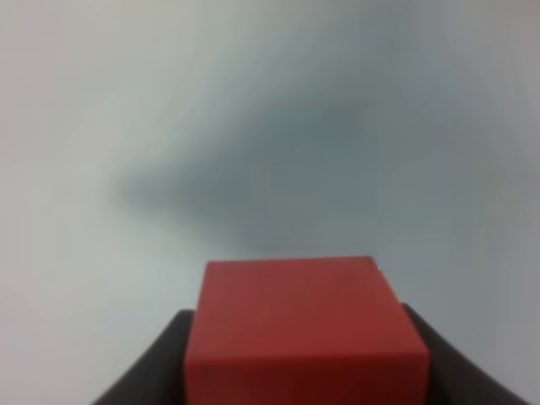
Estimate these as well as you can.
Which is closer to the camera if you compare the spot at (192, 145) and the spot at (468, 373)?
Closer: the spot at (468, 373)
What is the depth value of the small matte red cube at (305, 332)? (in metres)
The depth is 0.106m.
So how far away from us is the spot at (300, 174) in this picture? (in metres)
Estimated at 0.167m.
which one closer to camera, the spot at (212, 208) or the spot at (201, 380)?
The spot at (201, 380) is nearer the lens.
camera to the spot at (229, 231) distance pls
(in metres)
Roughly 0.171m.
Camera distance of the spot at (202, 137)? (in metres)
About 0.162m from the camera.
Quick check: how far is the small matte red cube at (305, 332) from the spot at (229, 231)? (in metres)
Roughly 0.071m in a straight line.
